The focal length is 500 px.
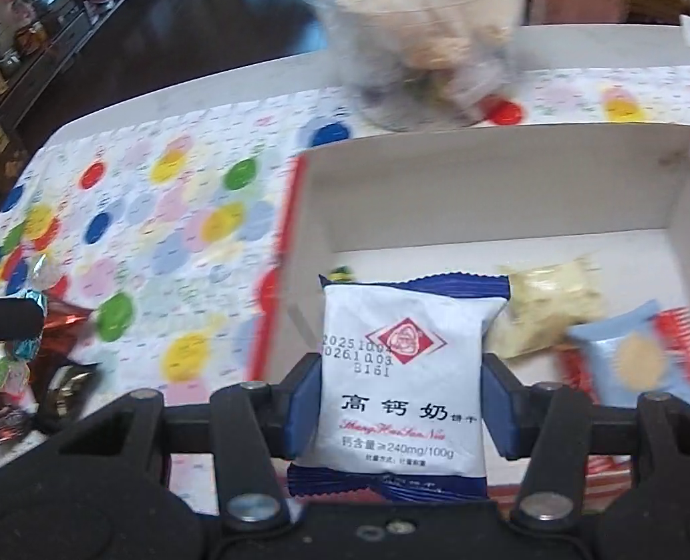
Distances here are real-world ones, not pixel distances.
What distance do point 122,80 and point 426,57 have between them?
8.530ft

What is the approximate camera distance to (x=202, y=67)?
2.27 metres

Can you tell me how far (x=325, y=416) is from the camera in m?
0.14

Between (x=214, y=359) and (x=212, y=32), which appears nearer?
(x=214, y=359)

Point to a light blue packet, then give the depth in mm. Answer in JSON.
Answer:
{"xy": [634, 362], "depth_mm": 244}

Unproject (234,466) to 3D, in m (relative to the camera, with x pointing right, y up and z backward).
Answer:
(-0.017, -0.028, -0.070)

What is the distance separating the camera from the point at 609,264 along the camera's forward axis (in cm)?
34.0

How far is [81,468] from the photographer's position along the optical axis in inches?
2.47

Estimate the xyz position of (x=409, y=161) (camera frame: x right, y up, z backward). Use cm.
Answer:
(4.2, 8.0, -32.7)

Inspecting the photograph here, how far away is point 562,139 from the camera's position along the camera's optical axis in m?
0.29

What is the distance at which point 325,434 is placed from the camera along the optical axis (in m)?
0.14

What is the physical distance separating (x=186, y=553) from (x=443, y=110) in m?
0.47

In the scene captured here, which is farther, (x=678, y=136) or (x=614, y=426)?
(x=678, y=136)

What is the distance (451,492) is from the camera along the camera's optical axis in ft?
0.41

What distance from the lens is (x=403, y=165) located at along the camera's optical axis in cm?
33.1

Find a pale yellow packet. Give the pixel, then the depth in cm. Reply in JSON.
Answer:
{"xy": [550, 312], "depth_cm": 28.9}

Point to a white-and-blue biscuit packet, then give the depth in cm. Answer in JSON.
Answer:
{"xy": [403, 375], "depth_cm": 13.9}

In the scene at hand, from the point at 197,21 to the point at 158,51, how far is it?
34.2 centimetres

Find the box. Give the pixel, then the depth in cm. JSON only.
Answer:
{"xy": [480, 195], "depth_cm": 34.3}

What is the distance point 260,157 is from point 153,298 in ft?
0.61

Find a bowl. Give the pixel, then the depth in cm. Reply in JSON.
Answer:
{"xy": [433, 28], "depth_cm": 37.8}
